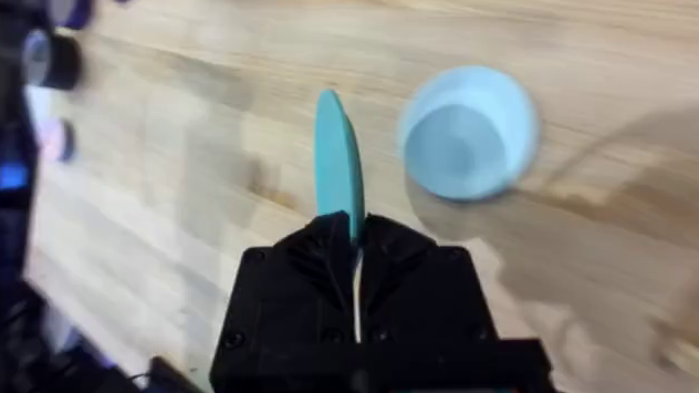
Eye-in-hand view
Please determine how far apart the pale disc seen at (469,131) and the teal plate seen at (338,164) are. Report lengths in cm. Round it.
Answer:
It's about 18 cm.
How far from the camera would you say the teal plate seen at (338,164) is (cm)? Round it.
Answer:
It's 21 cm away.
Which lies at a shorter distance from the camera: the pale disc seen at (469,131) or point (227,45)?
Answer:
The closer one is the pale disc seen at (469,131).
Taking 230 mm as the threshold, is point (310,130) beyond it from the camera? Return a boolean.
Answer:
True
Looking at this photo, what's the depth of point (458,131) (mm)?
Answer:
About 353 mm.
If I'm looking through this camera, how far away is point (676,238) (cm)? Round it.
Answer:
Roughly 28 cm from the viewpoint.
